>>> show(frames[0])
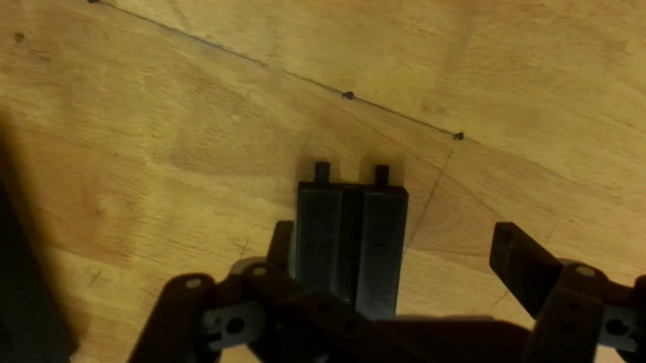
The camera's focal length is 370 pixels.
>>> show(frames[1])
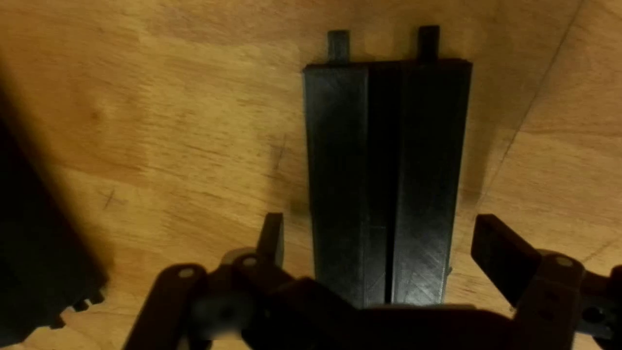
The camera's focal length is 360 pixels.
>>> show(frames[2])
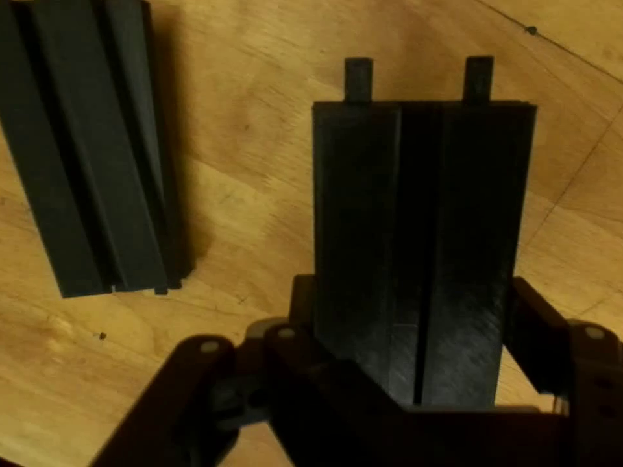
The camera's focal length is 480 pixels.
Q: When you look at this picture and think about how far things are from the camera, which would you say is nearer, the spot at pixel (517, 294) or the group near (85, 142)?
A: The spot at pixel (517, 294)
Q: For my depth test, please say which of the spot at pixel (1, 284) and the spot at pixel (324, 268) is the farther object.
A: The spot at pixel (1, 284)
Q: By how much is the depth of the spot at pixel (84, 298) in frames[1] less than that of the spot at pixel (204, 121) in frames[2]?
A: 9.1 cm
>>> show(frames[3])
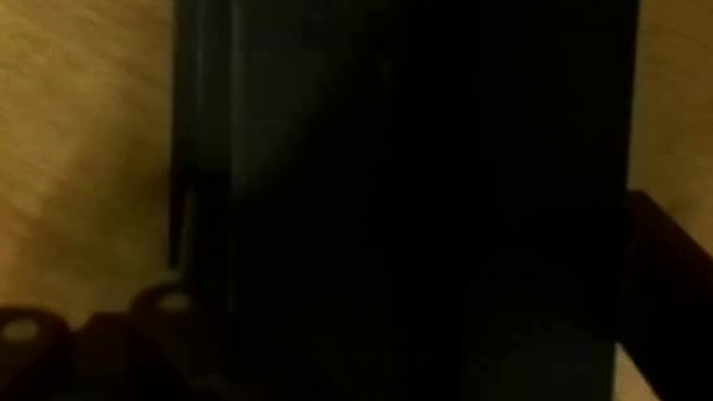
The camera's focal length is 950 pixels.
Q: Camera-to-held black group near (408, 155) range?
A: ~15.8 cm
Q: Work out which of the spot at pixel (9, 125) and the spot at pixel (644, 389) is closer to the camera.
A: The spot at pixel (9, 125)
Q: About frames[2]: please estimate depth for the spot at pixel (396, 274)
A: ~15.3 cm
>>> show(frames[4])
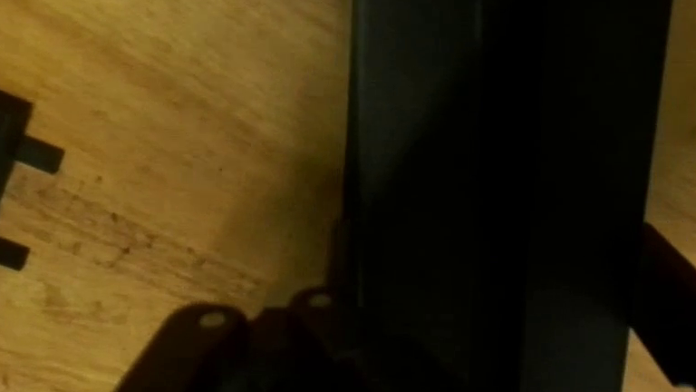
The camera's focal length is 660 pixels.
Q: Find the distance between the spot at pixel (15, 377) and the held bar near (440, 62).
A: ~18.2 cm
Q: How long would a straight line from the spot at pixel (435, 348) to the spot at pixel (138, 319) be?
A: ~10.8 cm
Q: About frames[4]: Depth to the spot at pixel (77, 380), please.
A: ~23.0 cm
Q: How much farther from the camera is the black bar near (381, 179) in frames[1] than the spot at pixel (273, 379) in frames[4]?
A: 4.0 cm
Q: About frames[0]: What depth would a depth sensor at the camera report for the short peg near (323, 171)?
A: ~22.0 cm
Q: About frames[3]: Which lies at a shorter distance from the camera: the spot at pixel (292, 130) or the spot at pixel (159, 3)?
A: The spot at pixel (292, 130)
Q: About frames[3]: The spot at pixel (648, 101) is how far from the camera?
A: ~20.8 cm
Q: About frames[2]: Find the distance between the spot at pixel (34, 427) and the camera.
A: ~37.9 cm
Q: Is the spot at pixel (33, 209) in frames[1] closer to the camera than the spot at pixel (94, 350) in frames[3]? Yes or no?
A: No
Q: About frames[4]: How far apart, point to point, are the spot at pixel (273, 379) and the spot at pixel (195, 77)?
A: ~10.7 cm
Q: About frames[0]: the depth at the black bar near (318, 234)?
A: ~21.5 cm
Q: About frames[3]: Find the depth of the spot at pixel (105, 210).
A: ~19.4 cm
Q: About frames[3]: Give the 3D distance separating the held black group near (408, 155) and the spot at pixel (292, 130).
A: ~2.0 cm
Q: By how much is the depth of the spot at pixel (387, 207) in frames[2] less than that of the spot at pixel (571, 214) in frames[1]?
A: 2.3 cm
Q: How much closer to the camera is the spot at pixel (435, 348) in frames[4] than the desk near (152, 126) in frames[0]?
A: 5.3 cm
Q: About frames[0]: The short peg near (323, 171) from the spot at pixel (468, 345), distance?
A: ~14.5 cm
